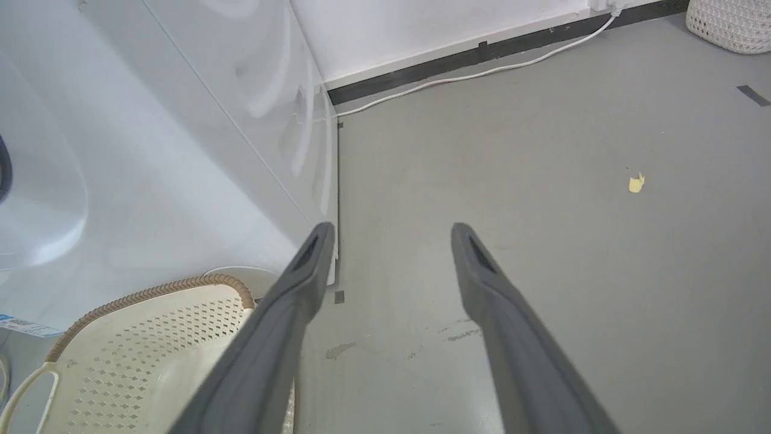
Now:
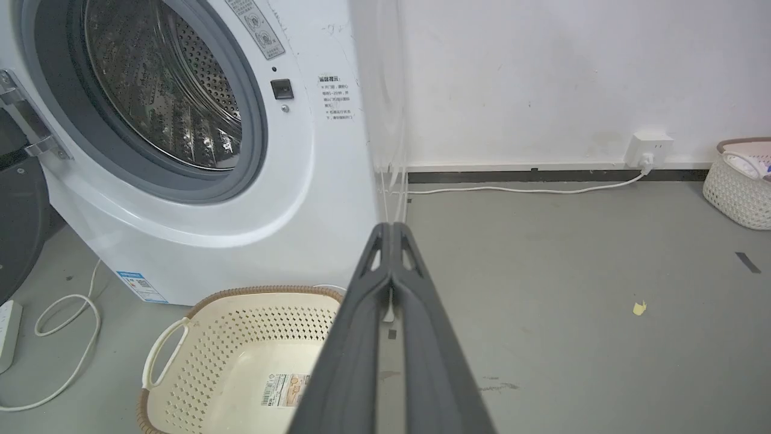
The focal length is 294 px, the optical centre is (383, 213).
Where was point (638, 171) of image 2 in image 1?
[608, 14]
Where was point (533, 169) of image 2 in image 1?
[482, 43]
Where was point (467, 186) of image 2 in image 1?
[405, 88]
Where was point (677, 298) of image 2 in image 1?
[680, 159]
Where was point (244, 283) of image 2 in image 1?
[123, 292]
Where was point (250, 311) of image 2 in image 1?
[143, 325]
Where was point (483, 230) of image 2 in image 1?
[433, 137]
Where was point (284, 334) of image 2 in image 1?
[205, 335]
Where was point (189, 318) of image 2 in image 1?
[53, 361]
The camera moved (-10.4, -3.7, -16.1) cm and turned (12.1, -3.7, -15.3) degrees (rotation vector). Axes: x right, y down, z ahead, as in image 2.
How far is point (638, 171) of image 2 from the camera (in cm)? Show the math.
Match in image 1: (608, 14)
Lens distortion: too large to triangulate
Estimated depth: about 85.4 cm
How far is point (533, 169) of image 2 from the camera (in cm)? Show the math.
Match in image 1: (482, 43)
Lens distortion: small
Without the rotation = (482, 43) rotated by (-12.1, 3.7, 15.3) degrees = (526, 145)
Shift in y = 145 - 169 = -24 px
Pixels from centre = 145 - 213 = -68 px
Depth = (focal length * move down - pixels from centre * move ahead) / shift = (294 * (-3.7) - (-68) * (-16.1)) / (-24) = (-1087.8 - 1094.8) / (-24) = -2182.6 / (-24) = 90.9 cm
